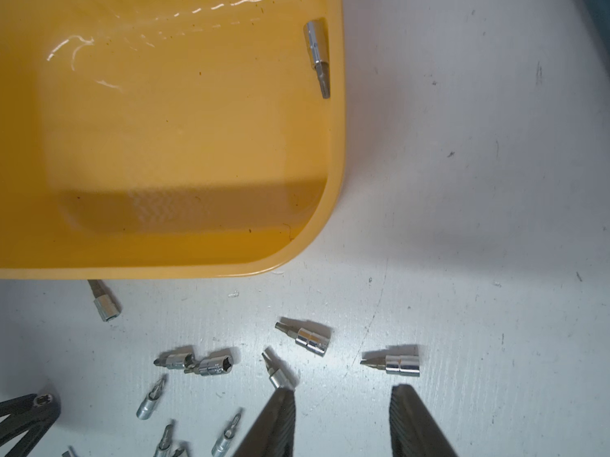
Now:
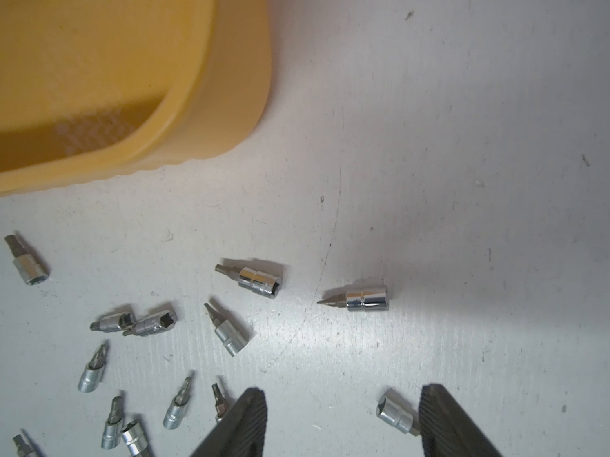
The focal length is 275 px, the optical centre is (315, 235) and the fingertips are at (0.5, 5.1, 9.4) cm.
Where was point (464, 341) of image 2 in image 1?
[478, 405]
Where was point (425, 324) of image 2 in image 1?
[447, 388]
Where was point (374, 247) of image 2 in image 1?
[409, 322]
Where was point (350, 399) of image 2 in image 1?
[378, 445]
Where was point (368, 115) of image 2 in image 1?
[414, 221]
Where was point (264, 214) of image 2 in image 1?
[320, 285]
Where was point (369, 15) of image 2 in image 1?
[420, 149]
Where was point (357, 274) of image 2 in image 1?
[393, 342]
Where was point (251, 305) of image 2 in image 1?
[300, 357]
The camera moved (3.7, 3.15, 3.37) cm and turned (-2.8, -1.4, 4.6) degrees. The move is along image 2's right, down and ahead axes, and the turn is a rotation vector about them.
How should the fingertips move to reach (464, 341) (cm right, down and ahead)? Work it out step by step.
In image 1: (478, 405)
Lens distortion: small, but non-square pixels can throw off triangulation
Estimated depth: about 13.7 cm
Right of the camera: about 7.4 cm
Down from the camera: about 4.9 cm
From the fingertips = (right, down, depth) - fingertips = (7.4, 4.9, 13.7) - (0.5, 5.1, 9.4) = (6.9, -0.2, 4.3) cm
Between the fingers? no
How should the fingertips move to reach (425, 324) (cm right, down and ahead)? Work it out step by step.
In image 1: (447, 388)
Lens distortion: small, but non-square pixels can throw off triangulation
Estimated depth: about 13.9 cm
Right of the camera: about 5.5 cm
Down from the camera: about 4.2 cm
From the fingertips = (right, down, depth) - fingertips = (5.5, 4.2, 13.9) - (0.5, 5.1, 9.4) = (5.0, -0.9, 4.5) cm
Between the fingers? no
